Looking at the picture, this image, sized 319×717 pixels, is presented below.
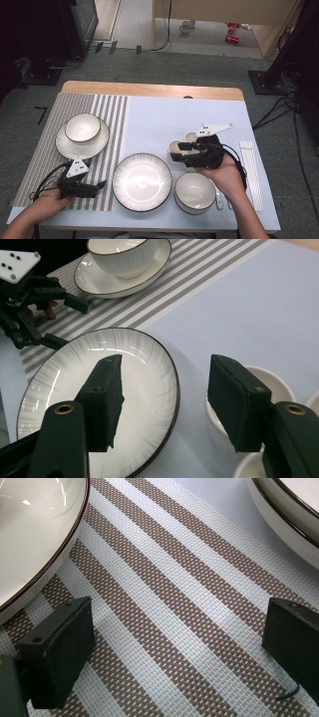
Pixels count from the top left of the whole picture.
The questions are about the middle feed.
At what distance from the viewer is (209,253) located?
1.268ft

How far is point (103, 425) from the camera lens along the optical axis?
0.073m

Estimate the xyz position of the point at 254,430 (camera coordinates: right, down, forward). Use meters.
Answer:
(0.032, 0.025, 0.075)

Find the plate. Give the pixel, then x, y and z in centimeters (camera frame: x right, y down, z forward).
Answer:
[141,402], at (-1.9, 4.8, 23.6)

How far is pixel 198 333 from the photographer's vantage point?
0.955ft

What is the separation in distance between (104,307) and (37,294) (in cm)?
10.3

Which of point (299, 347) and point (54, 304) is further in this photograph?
point (54, 304)

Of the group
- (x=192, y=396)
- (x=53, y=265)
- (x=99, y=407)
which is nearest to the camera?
(x=99, y=407)

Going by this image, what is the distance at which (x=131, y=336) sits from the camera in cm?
26.6

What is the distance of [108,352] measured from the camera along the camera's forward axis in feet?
0.918

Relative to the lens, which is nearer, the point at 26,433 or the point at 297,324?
the point at 26,433

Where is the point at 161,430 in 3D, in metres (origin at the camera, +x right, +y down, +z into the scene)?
(0.001, 0.066, 0.199)

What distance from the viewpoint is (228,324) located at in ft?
0.953

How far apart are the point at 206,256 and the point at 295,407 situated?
37.0cm

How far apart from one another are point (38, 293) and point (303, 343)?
14.16 inches

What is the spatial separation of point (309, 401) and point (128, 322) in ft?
0.814

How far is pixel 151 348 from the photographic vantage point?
0.827 ft

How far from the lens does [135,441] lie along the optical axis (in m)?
0.212
